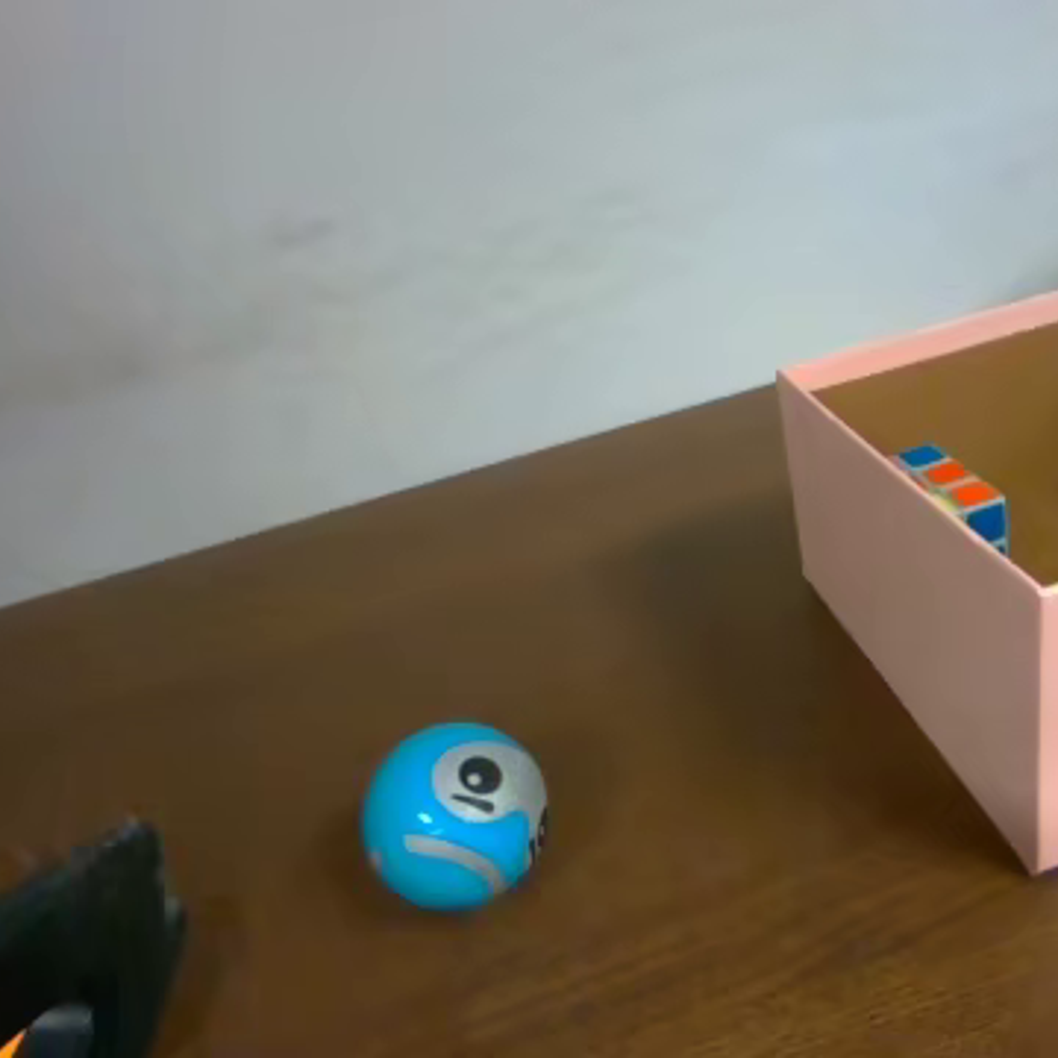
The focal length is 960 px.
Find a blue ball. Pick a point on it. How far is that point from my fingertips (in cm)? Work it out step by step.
Where the fingertips would meet: pixel (628, 869), depth ≈ 9.5 cm
Blue ball: pixel (454, 818), depth ≈ 28.5 cm
Ahead = object depth - fingertip depth = 28.5 - 9.5 = 19.0 cm
Right of the fingertips ≈ -5.4 cm
Down from the fingertips ≈ 5.2 cm
Total distance = sqrt(ahead^2 + right^2 + down^2) = sqrt(19.0^2 + (-5.4)^2 + 5.2^2) = 20.4 cm
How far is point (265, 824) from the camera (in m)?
0.373
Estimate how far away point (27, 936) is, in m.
0.072
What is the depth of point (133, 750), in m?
0.434
